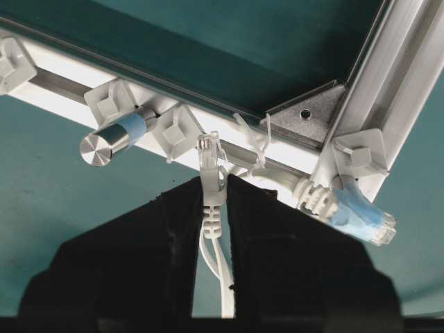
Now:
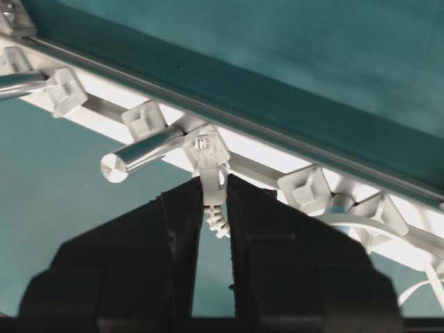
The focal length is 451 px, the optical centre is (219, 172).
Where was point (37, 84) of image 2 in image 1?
out of view
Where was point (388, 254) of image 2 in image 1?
[191, 165]
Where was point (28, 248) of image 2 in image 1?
out of view
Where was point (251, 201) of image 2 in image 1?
on the gripper
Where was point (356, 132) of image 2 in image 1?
[168, 55]
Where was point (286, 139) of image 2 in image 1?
[97, 58]
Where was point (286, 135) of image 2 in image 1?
[100, 56]
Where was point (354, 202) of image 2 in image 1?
[157, 115]
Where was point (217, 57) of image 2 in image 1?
out of view
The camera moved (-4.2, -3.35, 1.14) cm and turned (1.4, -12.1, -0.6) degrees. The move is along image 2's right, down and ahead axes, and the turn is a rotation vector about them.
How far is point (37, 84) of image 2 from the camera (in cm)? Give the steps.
Same point in image 1: out of view, so can't triangulate
Depth by eye ≈ 22.9 cm
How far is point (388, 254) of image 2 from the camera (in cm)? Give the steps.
Same point in image 1: (191, 165)
Lens distortion: small
Corrected for the turn = (191, 165) rotated by (-1.4, 12.1, 0.6) degrees = (287, 176)
Disparity in x = 287 − 388 = -101 px
Pixels from centre = 287 − 219 = 68 px
Depth = (focal length × move right − pixels from centre × move ahead) / disparity = (451 × (-4.2) − 68 × 1.14) / (-101) = (-1894.2 − 77.52) / (-101) = -1971.72 / (-101) = 19.5 cm
